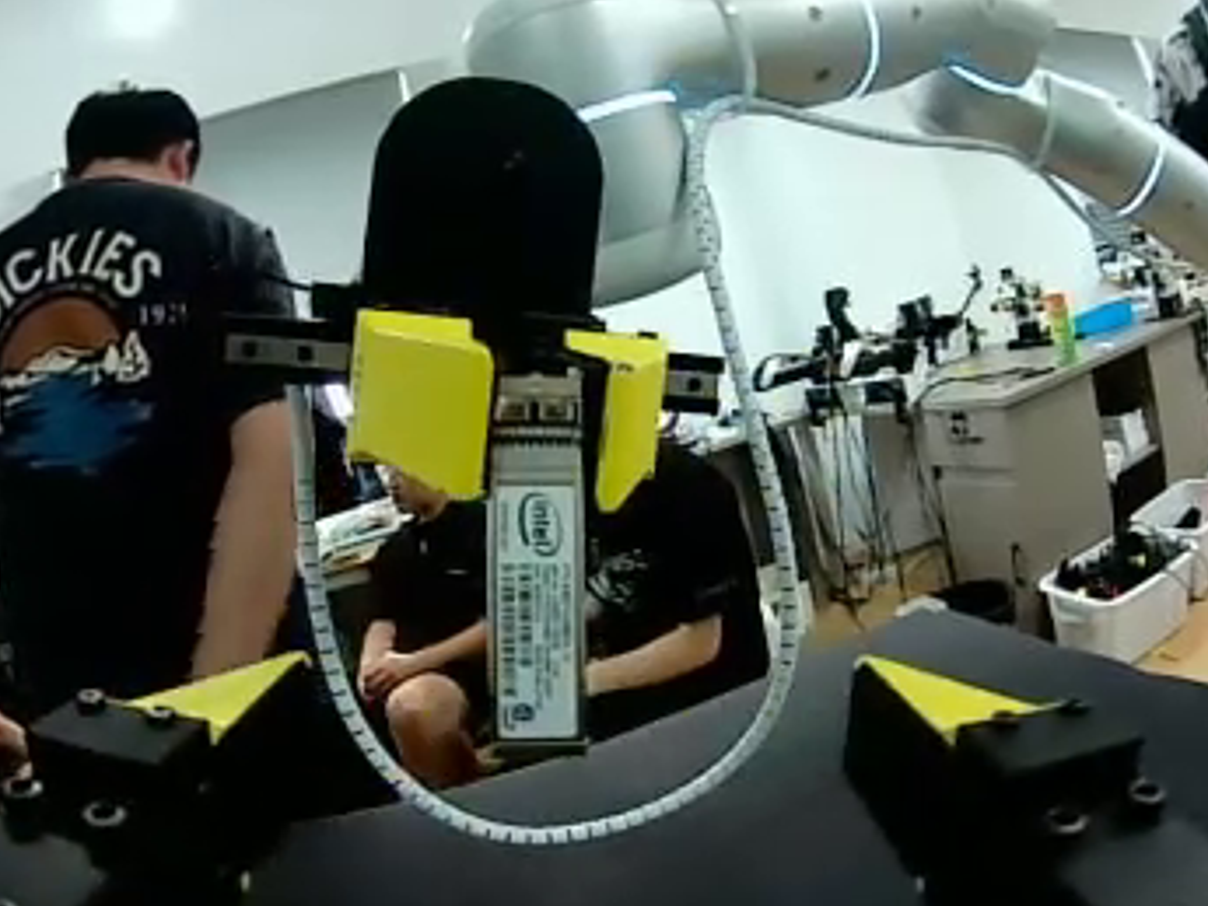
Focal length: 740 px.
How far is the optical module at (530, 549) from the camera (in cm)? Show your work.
Physical size ~ 1.4 cm
Edges: (488, 549), (586, 549)
Size in the image = 586 - 488 = 98 px
Depth = focal length * physical size / size in the image = 740 * 1.4 / 98 = 10.6 cm
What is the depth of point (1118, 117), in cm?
48.1
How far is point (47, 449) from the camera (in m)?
0.576
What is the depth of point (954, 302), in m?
3.104
